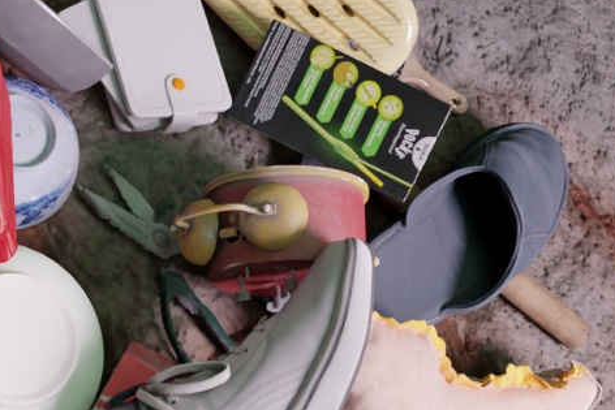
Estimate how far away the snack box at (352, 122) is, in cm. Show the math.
Edge pixels: (250, 66), (429, 156)
Real size parallel to the image plane: about 15.0 cm
Size in the image = sqrt((429 - 250)^2 + (156 - 66)^2) = 200 px
Focal length: about 1200 px
Depth = focal length * real size / size in the image = 1200 * 15.0 / 200 = 90.0 cm
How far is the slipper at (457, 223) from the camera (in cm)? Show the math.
Edge pixels: (374, 310), (558, 142)
Real size parallel to the image plane: about 19.5 cm
Size in the image = sqrt((558 - 374)^2 + (310 - 142)^2) = 249 px
Depth = focal length * real size / size in the image = 1200 * 19.5 / 249 = 94.0 cm
